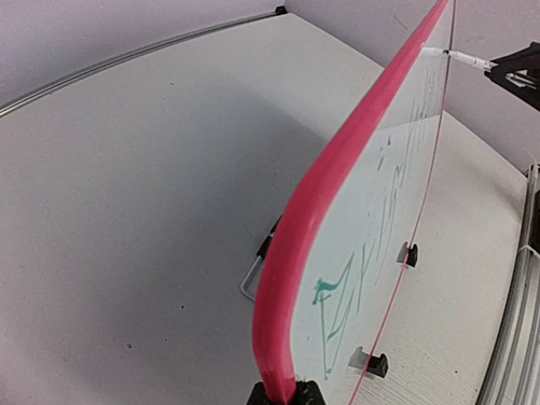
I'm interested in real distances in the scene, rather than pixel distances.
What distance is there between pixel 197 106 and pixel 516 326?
0.556 meters

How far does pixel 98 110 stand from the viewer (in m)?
0.464

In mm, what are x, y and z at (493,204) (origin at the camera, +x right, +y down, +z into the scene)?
(399, 2, 575)

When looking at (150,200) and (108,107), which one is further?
(108,107)

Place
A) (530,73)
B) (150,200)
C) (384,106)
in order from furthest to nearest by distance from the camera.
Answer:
(150,200), (530,73), (384,106)

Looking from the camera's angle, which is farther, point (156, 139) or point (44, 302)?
point (156, 139)

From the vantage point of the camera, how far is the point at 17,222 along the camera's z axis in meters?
0.333

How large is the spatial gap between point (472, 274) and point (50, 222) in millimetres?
538

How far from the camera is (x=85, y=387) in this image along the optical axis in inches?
10.30

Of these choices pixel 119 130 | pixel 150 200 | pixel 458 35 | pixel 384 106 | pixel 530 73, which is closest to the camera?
pixel 384 106

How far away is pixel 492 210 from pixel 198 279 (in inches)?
19.92

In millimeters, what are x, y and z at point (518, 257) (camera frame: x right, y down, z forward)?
(410, 91, 504)

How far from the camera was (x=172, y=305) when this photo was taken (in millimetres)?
332

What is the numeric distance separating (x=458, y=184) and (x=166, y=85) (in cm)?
50.9

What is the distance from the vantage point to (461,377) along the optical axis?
35.2cm

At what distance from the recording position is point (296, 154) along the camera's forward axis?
508 mm

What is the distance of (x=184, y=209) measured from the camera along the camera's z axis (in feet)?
1.322

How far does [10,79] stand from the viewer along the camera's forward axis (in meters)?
0.429

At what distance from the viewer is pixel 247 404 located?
7.8cm

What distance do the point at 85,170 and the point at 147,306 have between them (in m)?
0.185

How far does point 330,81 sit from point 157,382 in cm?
58.1

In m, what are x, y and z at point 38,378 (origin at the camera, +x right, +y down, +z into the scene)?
(-0.204, 0.152, 0.251)
